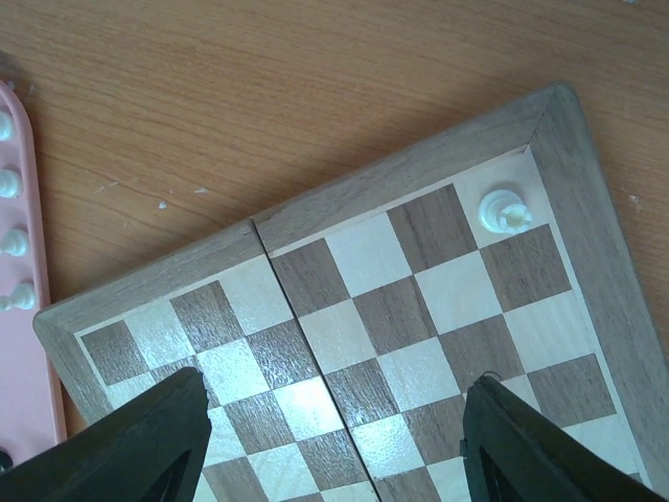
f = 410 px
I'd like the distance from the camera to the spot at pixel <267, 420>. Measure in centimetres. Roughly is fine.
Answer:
21 centimetres
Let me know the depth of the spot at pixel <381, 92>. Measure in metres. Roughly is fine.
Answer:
0.19 metres
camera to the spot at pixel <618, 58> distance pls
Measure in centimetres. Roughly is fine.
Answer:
17 centimetres
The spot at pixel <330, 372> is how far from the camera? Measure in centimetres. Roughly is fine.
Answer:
20 centimetres
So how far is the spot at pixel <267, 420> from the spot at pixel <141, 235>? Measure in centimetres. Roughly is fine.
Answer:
12 centimetres
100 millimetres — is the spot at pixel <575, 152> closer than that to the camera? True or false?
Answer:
false
